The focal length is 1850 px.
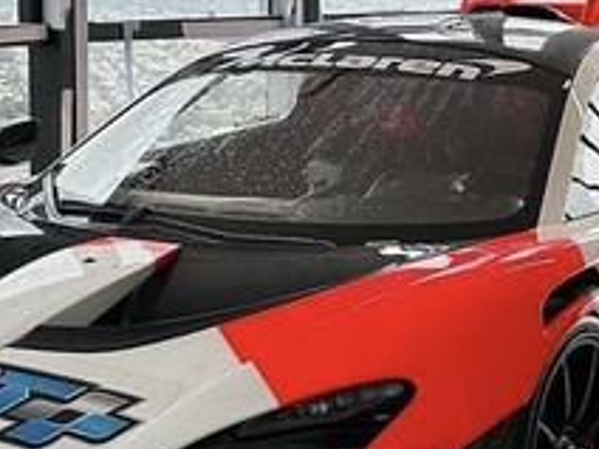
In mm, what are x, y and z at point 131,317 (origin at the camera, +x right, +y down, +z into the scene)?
(-257, 143, 2824)

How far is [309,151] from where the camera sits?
3537 mm

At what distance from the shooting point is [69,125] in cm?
691

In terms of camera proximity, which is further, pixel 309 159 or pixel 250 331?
pixel 309 159

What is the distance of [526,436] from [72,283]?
29.4 inches

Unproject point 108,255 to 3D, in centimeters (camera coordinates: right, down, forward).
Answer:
(-31, 5, 303)

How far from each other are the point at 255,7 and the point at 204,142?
172 inches

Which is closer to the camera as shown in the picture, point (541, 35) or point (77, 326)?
point (77, 326)

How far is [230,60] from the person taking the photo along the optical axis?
157 inches

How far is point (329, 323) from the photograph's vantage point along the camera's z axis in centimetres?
268

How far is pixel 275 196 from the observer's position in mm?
3415

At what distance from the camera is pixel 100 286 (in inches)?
114

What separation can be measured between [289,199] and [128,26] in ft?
13.1

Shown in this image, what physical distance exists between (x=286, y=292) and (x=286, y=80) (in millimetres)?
1039

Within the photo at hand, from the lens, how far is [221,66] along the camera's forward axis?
3988 millimetres

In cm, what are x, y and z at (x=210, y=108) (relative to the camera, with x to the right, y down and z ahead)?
(-19, -24, 385)

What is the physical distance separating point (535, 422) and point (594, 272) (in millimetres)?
418

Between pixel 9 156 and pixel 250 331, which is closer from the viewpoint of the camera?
pixel 250 331

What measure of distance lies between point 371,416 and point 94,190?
3.88 ft

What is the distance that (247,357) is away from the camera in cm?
262

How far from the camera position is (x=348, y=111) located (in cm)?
361
